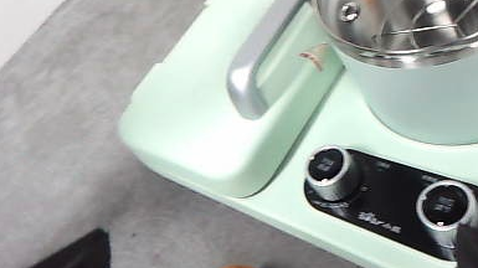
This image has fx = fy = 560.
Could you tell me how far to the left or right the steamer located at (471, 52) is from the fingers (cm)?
Looks like 10.0 cm right.
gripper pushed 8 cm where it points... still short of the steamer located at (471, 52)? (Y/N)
Y
